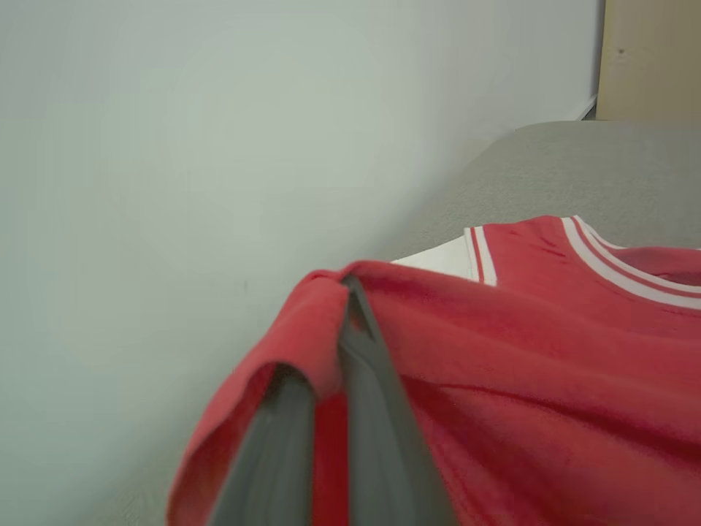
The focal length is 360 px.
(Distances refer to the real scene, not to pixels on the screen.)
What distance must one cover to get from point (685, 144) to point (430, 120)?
34.1 cm

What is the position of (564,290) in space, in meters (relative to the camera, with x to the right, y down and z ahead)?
(0.150, 0.019, 0.255)

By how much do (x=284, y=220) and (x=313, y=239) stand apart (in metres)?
0.058

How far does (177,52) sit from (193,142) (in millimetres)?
83

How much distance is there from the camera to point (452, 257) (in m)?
0.293

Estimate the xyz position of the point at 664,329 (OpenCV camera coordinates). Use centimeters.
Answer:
(19.5, 4.1, 22.2)

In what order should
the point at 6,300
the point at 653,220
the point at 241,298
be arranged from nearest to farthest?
1. the point at 6,300
2. the point at 653,220
3. the point at 241,298

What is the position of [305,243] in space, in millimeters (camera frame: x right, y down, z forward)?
(-63, -27, 488)

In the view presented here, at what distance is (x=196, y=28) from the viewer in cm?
33.6

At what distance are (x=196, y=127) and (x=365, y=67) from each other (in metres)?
0.263

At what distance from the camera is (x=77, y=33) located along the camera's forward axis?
27.2cm

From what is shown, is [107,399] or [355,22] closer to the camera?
[107,399]

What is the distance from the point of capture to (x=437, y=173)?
0.673m

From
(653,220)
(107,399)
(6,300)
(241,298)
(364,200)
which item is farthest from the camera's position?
(364,200)

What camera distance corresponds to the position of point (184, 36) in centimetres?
33.0

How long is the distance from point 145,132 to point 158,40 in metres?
0.084

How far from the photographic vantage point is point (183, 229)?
0.367 m

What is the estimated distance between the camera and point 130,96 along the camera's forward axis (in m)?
0.308

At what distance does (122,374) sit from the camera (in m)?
0.350

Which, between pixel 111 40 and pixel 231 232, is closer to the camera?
pixel 111 40

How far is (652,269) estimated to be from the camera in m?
0.254

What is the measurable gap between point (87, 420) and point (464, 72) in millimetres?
767

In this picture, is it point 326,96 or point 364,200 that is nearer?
point 326,96
